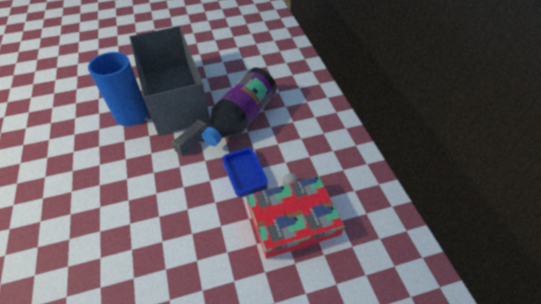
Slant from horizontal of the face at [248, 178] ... 0°
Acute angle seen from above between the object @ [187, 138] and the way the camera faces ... 37°
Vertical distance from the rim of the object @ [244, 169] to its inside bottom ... 0.8 cm
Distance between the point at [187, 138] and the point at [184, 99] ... 6.5 cm
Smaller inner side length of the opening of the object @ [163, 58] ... 9.3 cm
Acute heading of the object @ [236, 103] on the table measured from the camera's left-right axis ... 60°
